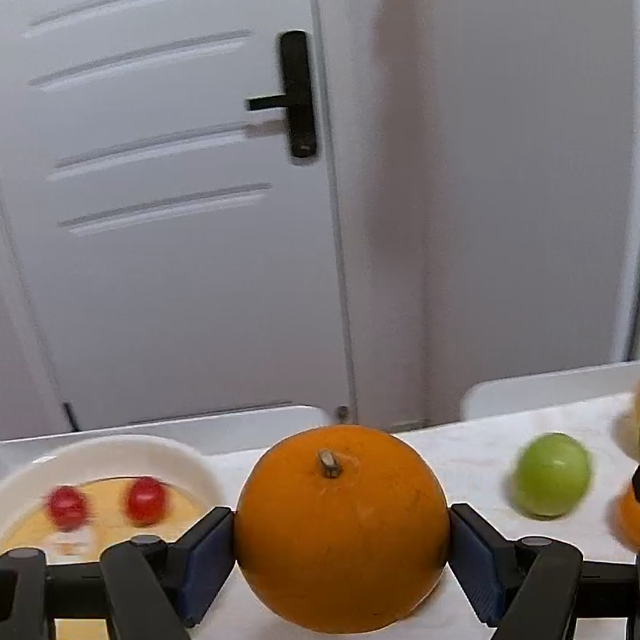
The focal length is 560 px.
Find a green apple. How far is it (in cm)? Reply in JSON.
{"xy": [551, 478], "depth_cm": 32.1}
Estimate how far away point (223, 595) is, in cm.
31.0
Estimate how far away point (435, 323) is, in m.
1.24
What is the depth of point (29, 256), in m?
1.13
